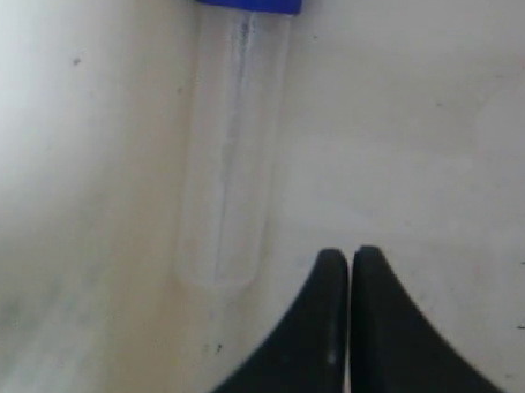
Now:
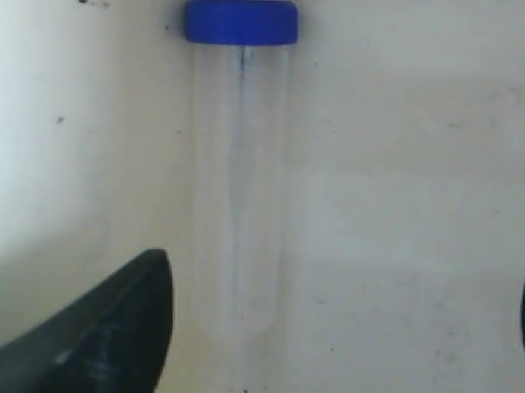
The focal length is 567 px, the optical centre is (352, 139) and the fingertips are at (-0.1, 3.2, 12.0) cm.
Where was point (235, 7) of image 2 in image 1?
out of view
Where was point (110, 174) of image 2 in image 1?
[115, 122]
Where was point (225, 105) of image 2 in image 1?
[226, 67]
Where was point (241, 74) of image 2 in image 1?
[244, 39]
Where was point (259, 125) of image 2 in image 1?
[257, 88]
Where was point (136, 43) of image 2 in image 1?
out of view
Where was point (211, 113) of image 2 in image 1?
[212, 75]
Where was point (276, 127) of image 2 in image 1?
[272, 93]
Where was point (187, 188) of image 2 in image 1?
[182, 145]
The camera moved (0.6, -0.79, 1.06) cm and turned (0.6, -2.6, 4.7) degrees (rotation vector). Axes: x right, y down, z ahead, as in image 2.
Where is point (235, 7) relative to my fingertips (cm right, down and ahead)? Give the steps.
In image 1: out of view, so can't triangulate
Depth ≈ 17.0 cm
Right of the camera = (x - centre x) · depth / focal length = (235 - 352) · 17.0 / 567 = -3.5 cm
Down from the camera = (y - centre y) · depth / focal length = (7 - 139) · 17.0 / 567 = -4.0 cm
From the fingertips = (right, down, depth) - fingertips = (-3.5, -4.0, 17.0) - (-0.1, 3.2, 12.0) = (-3.4, -7.2, 5.0) cm
Is that point where the fingertips would close? no
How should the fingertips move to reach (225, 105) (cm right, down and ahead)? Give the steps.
In image 1: (226, 67)
Lens distortion: small
With the camera's turn undone = (226, 67) rotated by (-0.6, 2.6, -4.7) degrees = (248, 83)
Disparity in x = 248 - 225 = 23 px
Pixels from centre = 248 - 352 = -104 px
Depth = (focal length · move right - pixels from centre · move ahead) / disparity = (567 · 0.6 - (-104) · 1.06) / 23 = (340.2 - (-110.24)) / 23 = 450.44 / 23 = 19.6 cm
Right of the camera = (x - centre x) · depth / focal length = (225 - 352) · 19.6 / 567 = -4.4 cm
Down from the camera = (y - centre y) · depth / focal length = (105 - 139) · 19.6 / 567 = -1.2 cm
From the fingertips = (right, down, depth) - fingertips = (-4.4, -1.2, 19.6) - (-0.1, 3.2, 12.0) = (-4.3, -4.4, 7.6) cm
Is that point where the fingertips would close? no
